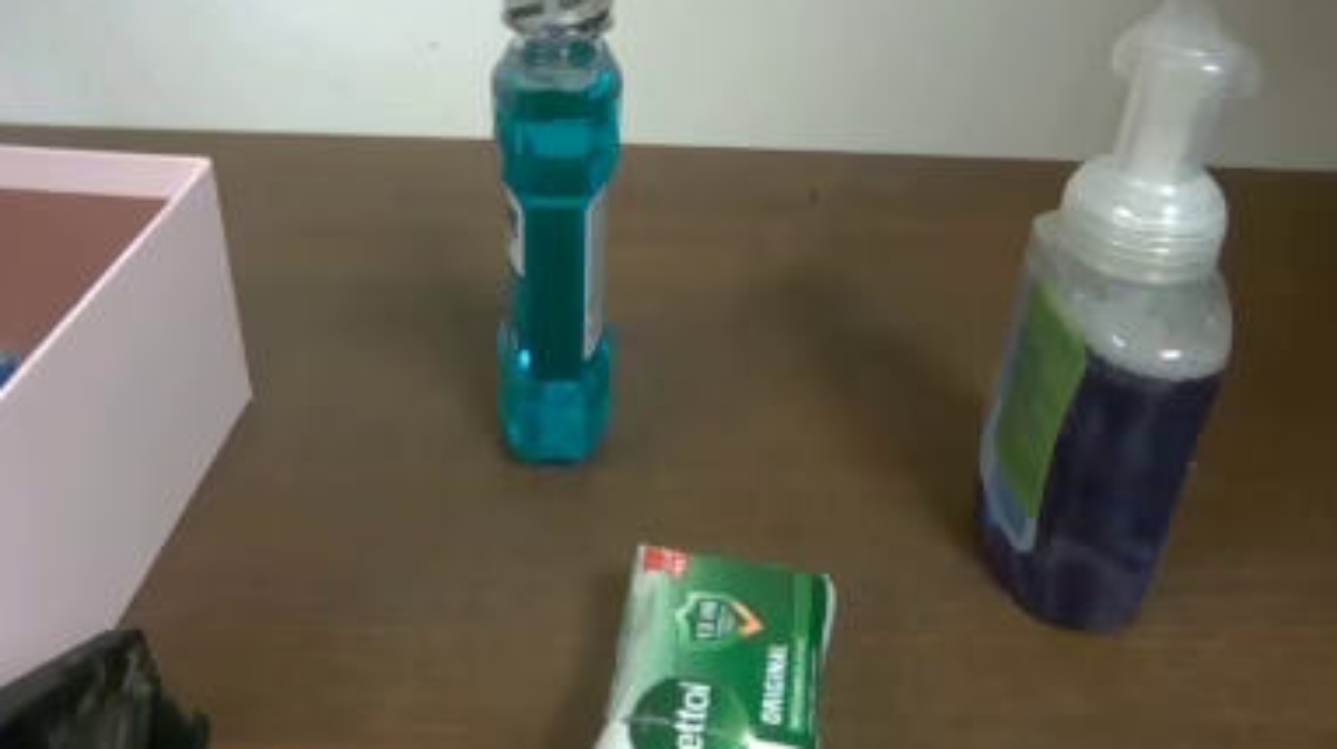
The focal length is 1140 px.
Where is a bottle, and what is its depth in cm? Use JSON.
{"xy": [1121, 330], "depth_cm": 29.5}
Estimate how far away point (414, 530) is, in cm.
35.4
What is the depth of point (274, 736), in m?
0.285
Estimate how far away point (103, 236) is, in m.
0.369
